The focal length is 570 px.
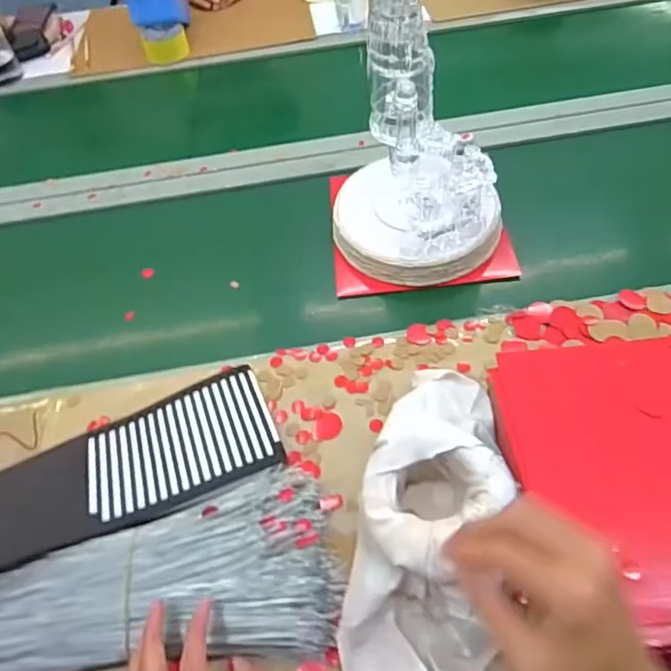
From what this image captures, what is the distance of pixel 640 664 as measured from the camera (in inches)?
12.64

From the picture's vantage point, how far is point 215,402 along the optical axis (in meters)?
0.59

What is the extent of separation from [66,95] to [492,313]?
111.8 cm

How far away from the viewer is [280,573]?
18.65 inches

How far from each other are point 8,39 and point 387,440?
1112mm

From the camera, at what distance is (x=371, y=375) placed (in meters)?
0.61

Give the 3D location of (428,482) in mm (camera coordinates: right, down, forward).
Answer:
(86, 128, 532)

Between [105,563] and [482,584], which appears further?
[105,563]

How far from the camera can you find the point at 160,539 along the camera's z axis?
49.2 cm

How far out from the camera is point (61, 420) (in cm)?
62.5

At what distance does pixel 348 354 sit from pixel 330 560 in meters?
0.21

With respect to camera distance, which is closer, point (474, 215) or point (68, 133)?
point (474, 215)

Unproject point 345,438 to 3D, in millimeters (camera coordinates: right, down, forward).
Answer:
(13, 96, 573)

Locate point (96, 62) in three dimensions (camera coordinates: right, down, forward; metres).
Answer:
(-0.467, -0.538, 1.078)

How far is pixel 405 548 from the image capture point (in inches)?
17.66

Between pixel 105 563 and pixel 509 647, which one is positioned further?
pixel 105 563

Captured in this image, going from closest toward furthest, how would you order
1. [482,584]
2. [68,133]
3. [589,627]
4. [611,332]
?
1. [589,627]
2. [482,584]
3. [611,332]
4. [68,133]

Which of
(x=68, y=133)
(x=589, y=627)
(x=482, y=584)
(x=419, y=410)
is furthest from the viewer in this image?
(x=68, y=133)

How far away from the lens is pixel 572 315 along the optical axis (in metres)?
0.60

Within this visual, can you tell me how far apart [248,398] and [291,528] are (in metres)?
0.14

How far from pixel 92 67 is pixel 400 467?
1.01m

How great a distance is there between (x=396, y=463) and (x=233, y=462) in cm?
15.5

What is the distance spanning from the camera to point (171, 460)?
55.5cm
